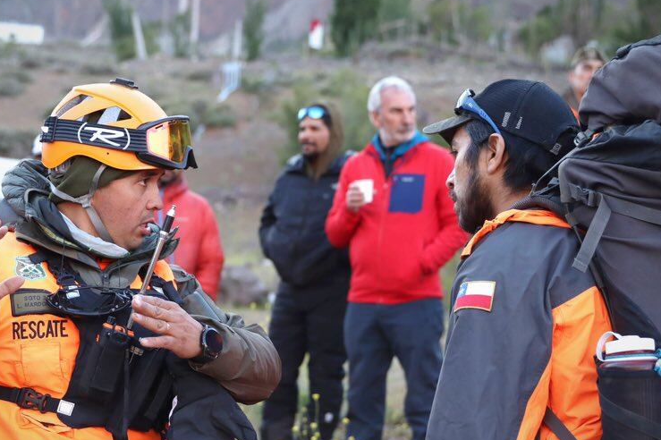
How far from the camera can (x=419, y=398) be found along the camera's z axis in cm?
591

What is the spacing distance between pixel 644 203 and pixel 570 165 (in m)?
0.22

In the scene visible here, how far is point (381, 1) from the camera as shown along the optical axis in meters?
54.3

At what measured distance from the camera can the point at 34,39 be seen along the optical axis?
207ft

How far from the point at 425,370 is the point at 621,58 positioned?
353 cm

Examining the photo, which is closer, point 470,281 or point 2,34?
point 470,281

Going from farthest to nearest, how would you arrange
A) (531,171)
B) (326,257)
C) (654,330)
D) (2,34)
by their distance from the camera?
(2,34), (326,257), (531,171), (654,330)

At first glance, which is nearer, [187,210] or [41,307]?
[41,307]

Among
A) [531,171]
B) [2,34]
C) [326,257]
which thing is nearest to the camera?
[531,171]

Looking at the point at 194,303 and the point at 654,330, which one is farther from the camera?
the point at 194,303

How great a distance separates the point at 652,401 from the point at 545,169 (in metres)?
0.91

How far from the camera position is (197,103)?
39516 mm

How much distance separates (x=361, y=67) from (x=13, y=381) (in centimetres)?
4429

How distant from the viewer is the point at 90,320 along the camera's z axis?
9.19 ft

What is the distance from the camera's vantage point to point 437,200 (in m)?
6.13

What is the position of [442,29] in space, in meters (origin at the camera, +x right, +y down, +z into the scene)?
(6.52, -11.16, 54.89)

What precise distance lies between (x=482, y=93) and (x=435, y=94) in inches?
1463

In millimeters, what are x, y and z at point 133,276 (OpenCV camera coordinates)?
(-645, 186, 3004)

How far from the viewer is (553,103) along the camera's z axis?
298cm

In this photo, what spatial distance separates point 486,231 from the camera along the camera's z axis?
2.75 meters

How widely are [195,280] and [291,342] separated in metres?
3.56

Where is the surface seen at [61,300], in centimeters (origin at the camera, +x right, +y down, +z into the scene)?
(-81, 24, 274)

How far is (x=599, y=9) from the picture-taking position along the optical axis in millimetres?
52886
